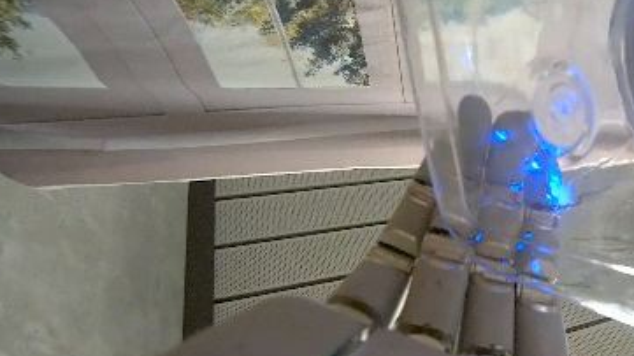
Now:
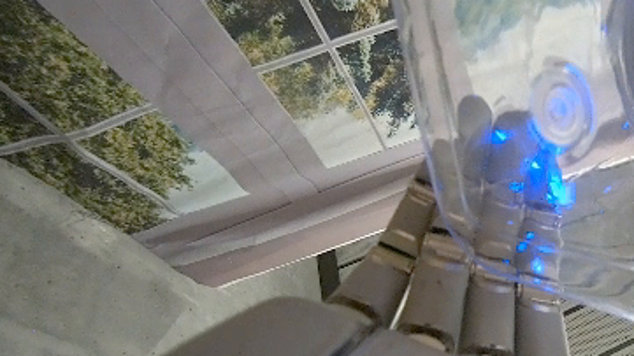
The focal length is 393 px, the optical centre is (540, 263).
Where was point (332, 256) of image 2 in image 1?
[210, 186]
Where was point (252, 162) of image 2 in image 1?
[118, 51]
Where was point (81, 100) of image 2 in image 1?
out of view
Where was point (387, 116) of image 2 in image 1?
[308, 52]
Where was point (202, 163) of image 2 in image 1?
[42, 32]
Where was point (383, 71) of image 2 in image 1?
[314, 3]
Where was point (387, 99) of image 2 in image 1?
[312, 34]
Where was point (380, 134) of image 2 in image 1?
[296, 69]
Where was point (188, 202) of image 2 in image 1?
[10, 73]
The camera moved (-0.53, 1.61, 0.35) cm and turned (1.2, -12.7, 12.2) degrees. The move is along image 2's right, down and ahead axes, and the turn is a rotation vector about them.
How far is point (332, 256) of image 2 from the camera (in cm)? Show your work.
Match in image 1: (210, 186)
Lens distortion: small, but non-square pixels can throw off triangulation
Depth ≈ 166.4 cm
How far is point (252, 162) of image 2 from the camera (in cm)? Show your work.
Match in image 1: (118, 51)
Lens distortion: small, but non-square pixels can throw off triangulation
Depth ≈ 70.0 cm
